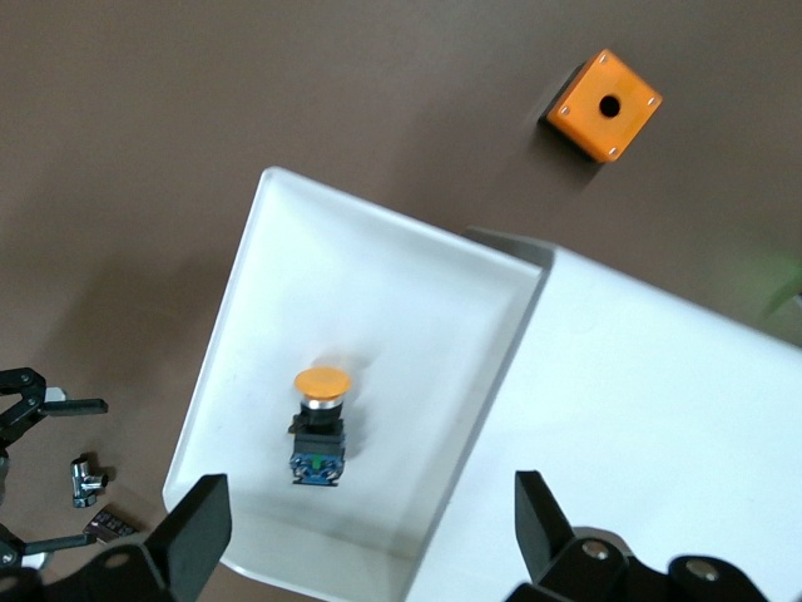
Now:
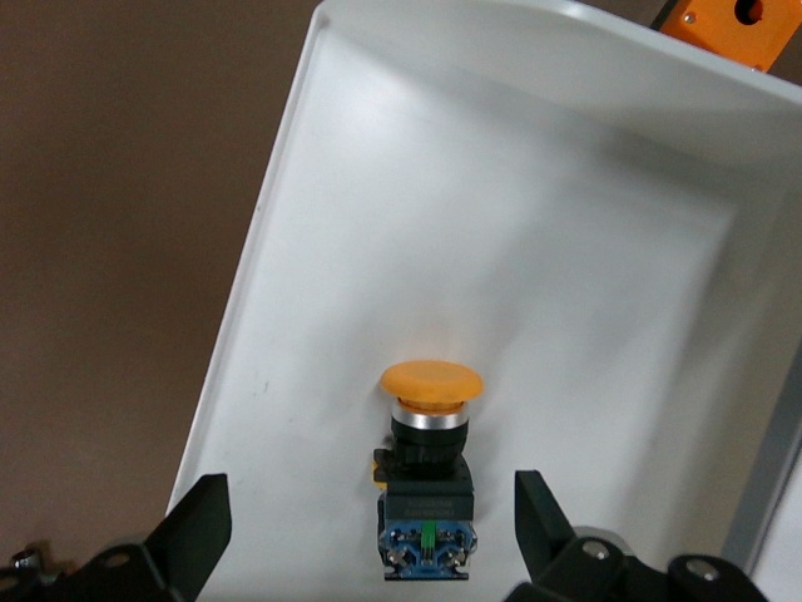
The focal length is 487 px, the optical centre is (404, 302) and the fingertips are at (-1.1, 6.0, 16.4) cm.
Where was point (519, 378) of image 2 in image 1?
[379, 380]
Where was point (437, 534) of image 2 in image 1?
[321, 462]
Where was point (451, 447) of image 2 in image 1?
[330, 417]
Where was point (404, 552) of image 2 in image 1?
[304, 470]
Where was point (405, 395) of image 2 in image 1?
[305, 391]
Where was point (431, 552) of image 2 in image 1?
[318, 471]
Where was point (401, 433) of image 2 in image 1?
[303, 409]
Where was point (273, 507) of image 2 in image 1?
[237, 442]
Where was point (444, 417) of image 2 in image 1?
[326, 402]
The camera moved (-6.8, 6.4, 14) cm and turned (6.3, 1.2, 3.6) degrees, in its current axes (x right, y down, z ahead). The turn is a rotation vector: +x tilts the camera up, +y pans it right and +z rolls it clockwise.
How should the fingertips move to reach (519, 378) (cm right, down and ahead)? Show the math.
In image 1: (379, 380)
Lens distortion: small
With the camera's turn undone = (379, 380) rotated by (-6.3, -1.2, -3.6) degrees = (375, 438)
Parallax in x = 375 - 519 = -144 px
Pixels from centre = 375 - 404 = -29 px
Depth = (focal length · move right - pixels from centre · move ahead) / parallax = (487 · (-6.8) - (-29) · 14) / (-144) = (-3311.6 - (-406)) / (-144) = -2905.6 / (-144) = 20.2 cm
Right of the camera = (x - centre x) · depth / focal length = (519 - 404) · 20.2 / 487 = 4.8 cm
Down from the camera = (y - centre y) · depth / focal length = (378 - 302) · 20.2 / 487 = 3.2 cm
From the fingertips = (right, down, depth) - fingertips = (4.8, 3.2, 20.2) - (-1.1, 6.0, 16.4) = (5.9, -2.8, 3.8) cm
If I closed now, would that point be between the fingertips? no
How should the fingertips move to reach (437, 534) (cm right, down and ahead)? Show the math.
In image 1: (321, 462)
Lens distortion: small
With the camera's turn undone = (321, 462) rotated by (-6.3, -1.2, -3.6) degrees = (319, 530)
Parallax in x = 319 - 437 = -118 px
Pixels from centre = 319 - 404 = -85 px
Depth = (focal length · move right - pixels from centre · move ahead) / parallax = (487 · (-6.8) - (-85) · 14) / (-118) = (-3311.6 - (-1190)) / (-118) = -2121.6 / (-118) = 18.0 cm
Right of the camera = (x - centre x) · depth / focal length = (437 - 404) · 18.0 / 487 = 1.2 cm
Down from the camera = (y - centre y) · depth / focal length = (534 - 302) · 18.0 / 487 = 8.6 cm
From the fingertips = (right, down, depth) - fingertips = (1.2, 8.6, 18.0) - (-1.1, 6.0, 16.4) = (2.3, 2.6, 1.6) cm
If I closed now, would that point be between the fingertips? no
